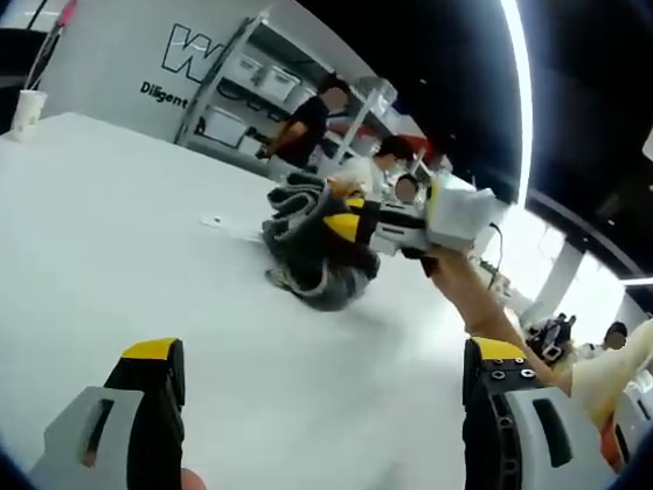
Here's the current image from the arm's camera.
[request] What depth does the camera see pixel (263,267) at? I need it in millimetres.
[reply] 305 millimetres, roughly.
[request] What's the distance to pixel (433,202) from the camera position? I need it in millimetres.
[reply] It's about 239 millimetres away.
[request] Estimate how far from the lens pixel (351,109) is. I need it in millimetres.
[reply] Roughly 2848 millimetres.
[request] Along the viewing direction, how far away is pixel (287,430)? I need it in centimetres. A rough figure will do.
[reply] About 12 centimetres.
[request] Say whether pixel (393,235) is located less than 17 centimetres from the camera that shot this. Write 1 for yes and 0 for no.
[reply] 0
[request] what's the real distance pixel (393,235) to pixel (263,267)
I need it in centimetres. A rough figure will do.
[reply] 16 centimetres or so.
